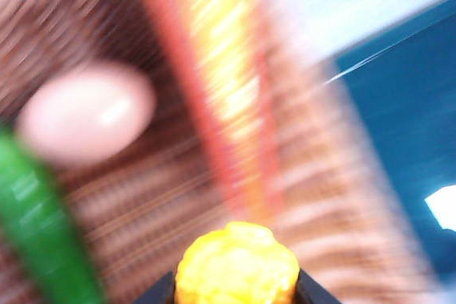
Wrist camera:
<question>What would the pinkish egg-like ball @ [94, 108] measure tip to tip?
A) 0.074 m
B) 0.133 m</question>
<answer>A</answer>
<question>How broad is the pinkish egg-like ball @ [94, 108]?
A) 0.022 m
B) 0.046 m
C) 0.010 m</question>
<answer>B</answer>
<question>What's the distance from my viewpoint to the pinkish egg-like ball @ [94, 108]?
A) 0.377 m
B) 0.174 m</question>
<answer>B</answer>
